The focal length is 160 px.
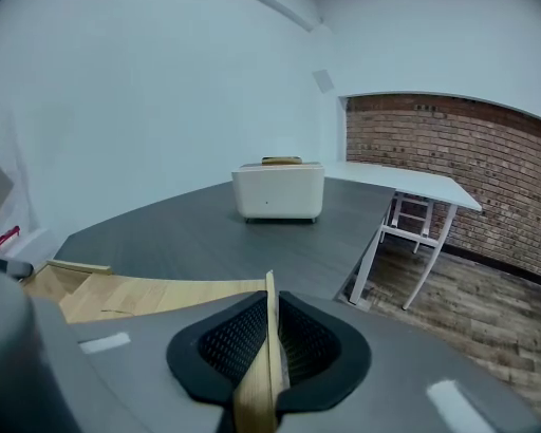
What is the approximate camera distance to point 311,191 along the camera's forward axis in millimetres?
328

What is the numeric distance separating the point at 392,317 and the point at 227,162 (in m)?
1.382

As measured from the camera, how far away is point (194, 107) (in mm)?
674

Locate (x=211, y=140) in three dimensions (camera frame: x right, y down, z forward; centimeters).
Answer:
(-31.8, -40.8, 79.3)

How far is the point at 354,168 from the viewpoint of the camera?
107.3 centimetres

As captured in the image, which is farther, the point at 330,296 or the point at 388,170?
the point at 388,170

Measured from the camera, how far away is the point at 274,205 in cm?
35.5

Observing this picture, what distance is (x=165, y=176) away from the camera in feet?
2.226

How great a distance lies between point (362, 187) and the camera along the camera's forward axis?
61.9cm

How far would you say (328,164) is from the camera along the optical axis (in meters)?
1.279

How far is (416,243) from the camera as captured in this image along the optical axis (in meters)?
1.220

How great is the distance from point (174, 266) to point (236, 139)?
83.2cm

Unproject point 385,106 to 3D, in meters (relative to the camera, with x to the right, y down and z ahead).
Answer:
(1.062, -1.047, 1.117)

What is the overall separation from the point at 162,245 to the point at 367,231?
18.40 inches

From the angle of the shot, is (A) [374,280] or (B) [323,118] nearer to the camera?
(A) [374,280]

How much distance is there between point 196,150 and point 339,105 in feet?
4.749

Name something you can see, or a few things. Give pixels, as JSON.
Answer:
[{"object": "lid", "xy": [150, 295]}]

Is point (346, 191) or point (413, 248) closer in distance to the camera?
point (346, 191)
